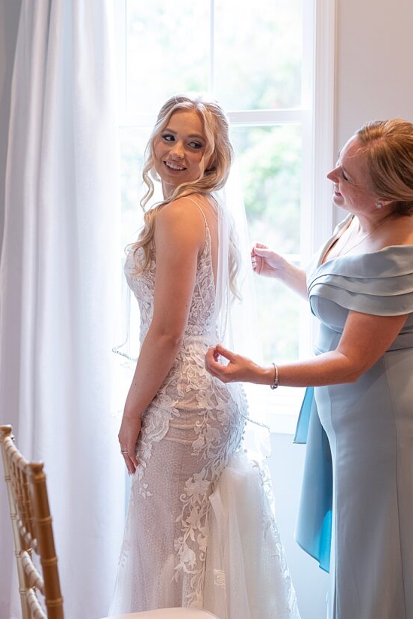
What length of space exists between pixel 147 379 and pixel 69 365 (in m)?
0.72

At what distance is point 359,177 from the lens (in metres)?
1.78

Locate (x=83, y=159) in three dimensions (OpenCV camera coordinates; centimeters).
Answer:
(-41, -50, 245)

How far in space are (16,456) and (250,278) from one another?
0.96 m

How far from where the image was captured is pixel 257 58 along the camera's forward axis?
2.54 meters

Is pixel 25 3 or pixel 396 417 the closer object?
pixel 396 417

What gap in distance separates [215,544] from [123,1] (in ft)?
6.21

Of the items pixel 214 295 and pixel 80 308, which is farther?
pixel 80 308

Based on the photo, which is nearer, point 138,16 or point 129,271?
point 129,271

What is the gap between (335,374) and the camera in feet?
5.71

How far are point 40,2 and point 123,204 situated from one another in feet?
2.41

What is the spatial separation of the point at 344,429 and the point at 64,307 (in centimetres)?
112

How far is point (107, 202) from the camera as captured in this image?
2472 millimetres

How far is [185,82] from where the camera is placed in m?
2.62

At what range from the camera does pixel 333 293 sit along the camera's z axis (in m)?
1.82

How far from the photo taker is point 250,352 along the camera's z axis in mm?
2039

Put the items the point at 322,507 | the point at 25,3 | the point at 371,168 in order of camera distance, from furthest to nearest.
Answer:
the point at 25,3, the point at 322,507, the point at 371,168

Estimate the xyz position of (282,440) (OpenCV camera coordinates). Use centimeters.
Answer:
(26, 44, 249)

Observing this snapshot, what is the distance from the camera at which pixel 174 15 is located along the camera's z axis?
2.62 m

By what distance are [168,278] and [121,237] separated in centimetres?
88

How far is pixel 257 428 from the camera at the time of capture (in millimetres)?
2110

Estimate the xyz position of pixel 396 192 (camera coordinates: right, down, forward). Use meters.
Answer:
(0.45, -0.28, 1.74)

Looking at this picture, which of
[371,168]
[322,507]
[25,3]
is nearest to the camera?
[371,168]
